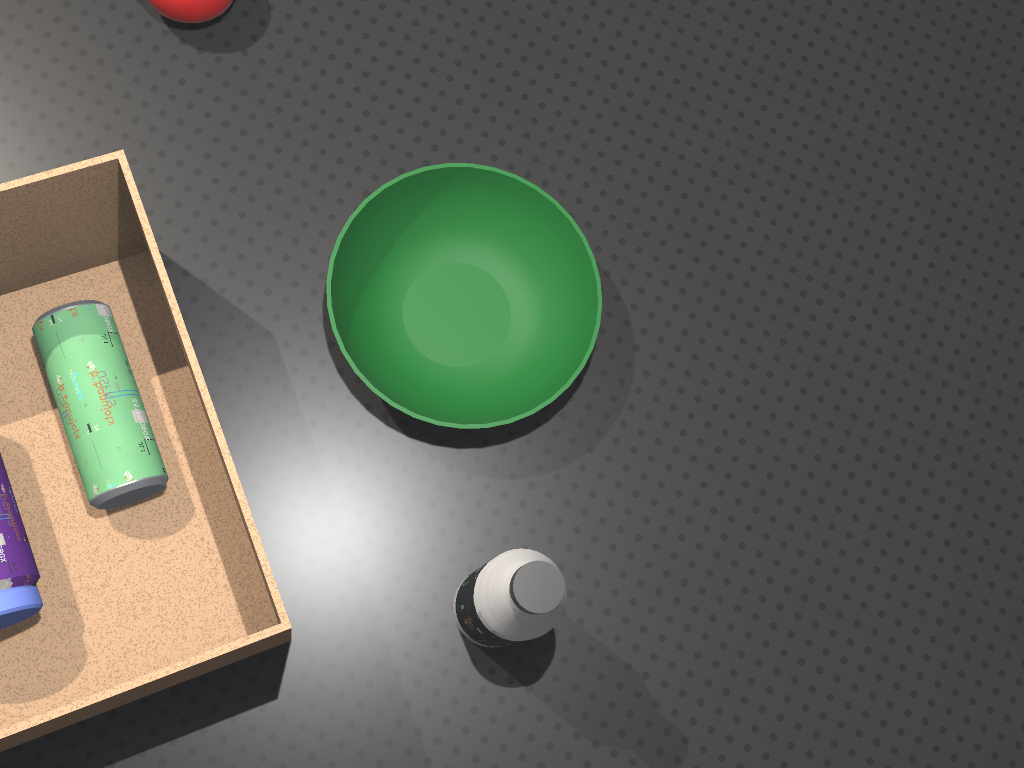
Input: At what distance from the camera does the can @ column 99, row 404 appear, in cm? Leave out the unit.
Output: 84.0
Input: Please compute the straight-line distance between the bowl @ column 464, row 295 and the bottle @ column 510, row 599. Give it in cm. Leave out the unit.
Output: 28.0
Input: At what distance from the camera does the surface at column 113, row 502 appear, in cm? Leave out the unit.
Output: 85.0
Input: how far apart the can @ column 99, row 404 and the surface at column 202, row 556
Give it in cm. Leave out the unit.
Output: 12.6
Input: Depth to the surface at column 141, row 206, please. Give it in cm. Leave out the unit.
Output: 75.9
